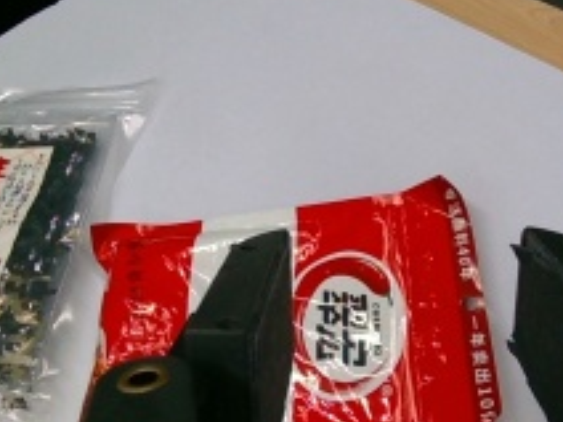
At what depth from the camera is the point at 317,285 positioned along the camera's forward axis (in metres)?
0.319

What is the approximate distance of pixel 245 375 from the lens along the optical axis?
71 mm

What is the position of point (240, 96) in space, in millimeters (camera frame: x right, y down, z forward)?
(-28, -83, 431)

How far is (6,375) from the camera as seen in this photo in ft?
1.065

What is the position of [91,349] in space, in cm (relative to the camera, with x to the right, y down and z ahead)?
(-10.5, 7.8, 33.8)

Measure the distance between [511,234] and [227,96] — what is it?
22.9cm

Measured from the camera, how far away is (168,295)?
1.065 ft

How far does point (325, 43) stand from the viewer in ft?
1.460

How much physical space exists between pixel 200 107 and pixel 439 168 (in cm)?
18.3

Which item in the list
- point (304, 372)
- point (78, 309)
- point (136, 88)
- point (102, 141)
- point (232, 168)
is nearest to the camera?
point (304, 372)

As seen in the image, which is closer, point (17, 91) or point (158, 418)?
point (158, 418)

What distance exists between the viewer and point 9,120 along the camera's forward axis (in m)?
0.457

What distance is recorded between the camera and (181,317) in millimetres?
318

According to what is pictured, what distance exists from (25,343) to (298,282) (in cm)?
15.3

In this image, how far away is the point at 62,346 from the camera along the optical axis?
13.29 inches

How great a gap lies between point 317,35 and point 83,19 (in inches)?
8.61

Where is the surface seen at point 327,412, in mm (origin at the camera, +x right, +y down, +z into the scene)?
(23, 98, 276)

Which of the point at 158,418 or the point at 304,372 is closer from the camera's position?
the point at 158,418

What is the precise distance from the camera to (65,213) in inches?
15.17

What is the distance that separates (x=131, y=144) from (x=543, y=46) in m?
0.307

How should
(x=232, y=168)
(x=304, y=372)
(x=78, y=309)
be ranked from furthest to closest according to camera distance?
(x=232, y=168) → (x=78, y=309) → (x=304, y=372)

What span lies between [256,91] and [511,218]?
208 millimetres

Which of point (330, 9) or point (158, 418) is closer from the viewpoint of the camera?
point (158, 418)
